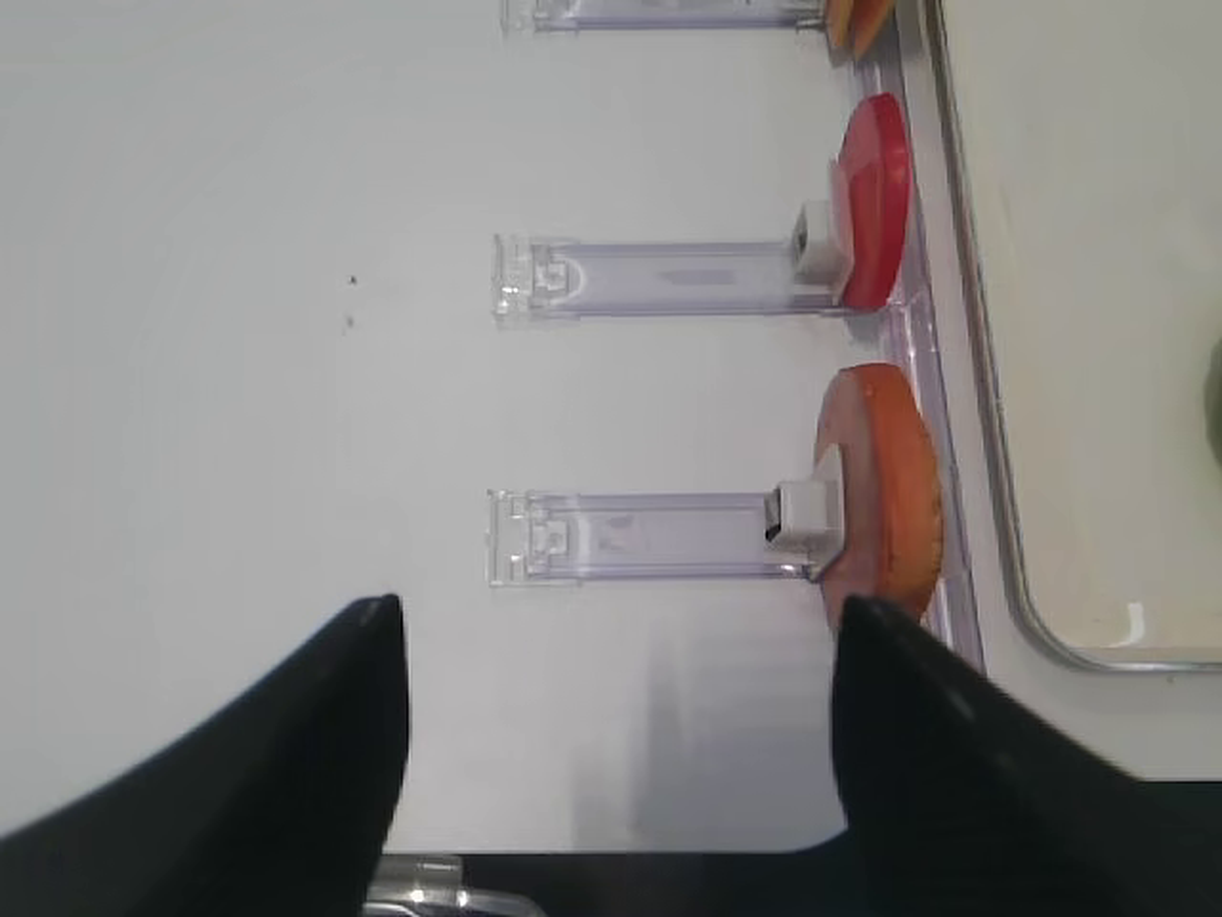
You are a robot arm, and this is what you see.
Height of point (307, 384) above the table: 0 mm
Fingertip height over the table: 240 mm
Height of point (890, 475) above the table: 95 mm
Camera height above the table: 363 mm
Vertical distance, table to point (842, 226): 48 mm
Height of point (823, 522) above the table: 44 mm
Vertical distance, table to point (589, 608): 0 mm
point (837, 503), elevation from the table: 54 mm
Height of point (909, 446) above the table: 97 mm
